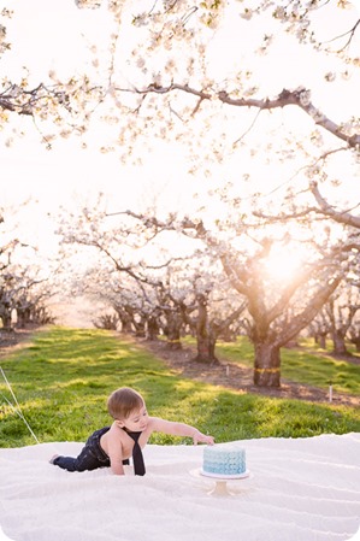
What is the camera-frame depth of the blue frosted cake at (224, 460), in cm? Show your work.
Opposite edges: (202, 460), (246, 460)
Actual size across the view ≈ 30.7 cm
Size in the image = 246 - 202 = 44 px
Focal length ≈ 660 px
Distance from the camera = focal length × actual size / size in the image = 660 × 30.7 / 44 = 460.5 cm
